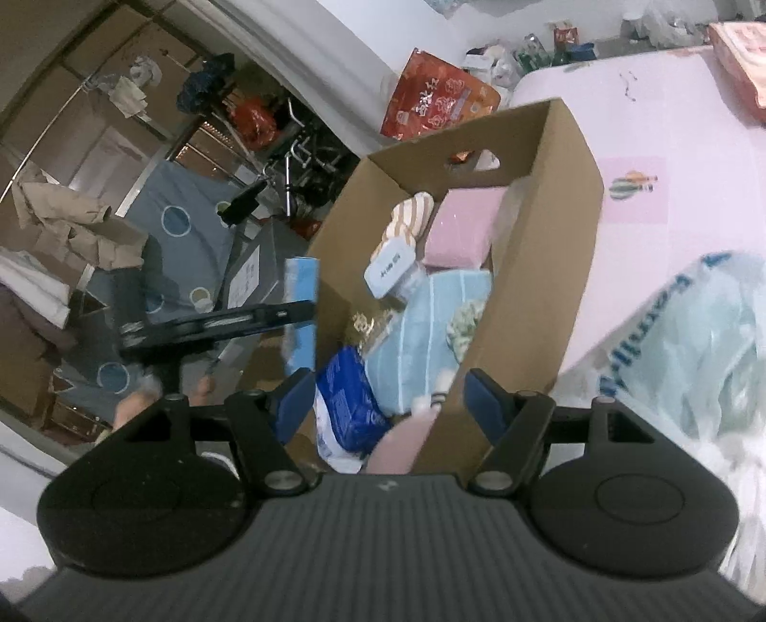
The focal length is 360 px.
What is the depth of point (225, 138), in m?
2.367
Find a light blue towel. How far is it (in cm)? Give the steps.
Pixel: (402, 368)
Opposite edges: (380, 407), (480, 270)
Apparent size = √((480 - 380)² + (407 - 270)²) = 170 px
Actual size ≈ 18.5 cm
Distance = focal length × actual size / apparent size = 360 × 18.5 / 170 = 39.2 cm
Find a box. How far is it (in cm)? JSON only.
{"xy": [525, 329], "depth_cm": 25.5}
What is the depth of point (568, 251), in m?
0.288
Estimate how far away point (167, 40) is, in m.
1.976
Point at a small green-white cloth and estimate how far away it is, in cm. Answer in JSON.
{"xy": [461, 329], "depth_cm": 34.9}
